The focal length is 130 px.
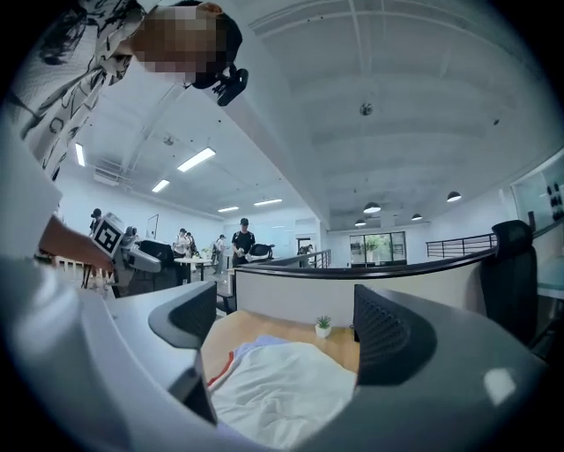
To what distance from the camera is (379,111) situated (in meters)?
1.802

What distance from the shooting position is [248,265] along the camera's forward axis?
878 millimetres

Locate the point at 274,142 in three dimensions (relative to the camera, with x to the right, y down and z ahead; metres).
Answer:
(-0.079, -0.804, 1.252)

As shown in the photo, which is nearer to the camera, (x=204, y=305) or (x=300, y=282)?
(x=204, y=305)

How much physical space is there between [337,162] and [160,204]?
6.197m

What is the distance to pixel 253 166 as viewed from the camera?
3.954m

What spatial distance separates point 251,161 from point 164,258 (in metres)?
3.588

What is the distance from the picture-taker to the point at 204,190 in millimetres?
5063

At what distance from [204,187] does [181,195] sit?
103.7 cm

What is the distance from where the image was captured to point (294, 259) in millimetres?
1746

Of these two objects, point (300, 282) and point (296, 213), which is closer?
point (300, 282)

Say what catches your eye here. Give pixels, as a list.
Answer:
- shirt (278,393)

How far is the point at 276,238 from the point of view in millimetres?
5486

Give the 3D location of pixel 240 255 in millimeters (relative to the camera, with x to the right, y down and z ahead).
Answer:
(-845, 689, 2574)

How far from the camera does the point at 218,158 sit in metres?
3.428

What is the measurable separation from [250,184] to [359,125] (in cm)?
404.9

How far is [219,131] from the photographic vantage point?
2518 millimetres

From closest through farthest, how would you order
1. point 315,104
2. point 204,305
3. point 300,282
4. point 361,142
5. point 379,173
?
point 204,305 → point 300,282 → point 315,104 → point 361,142 → point 379,173
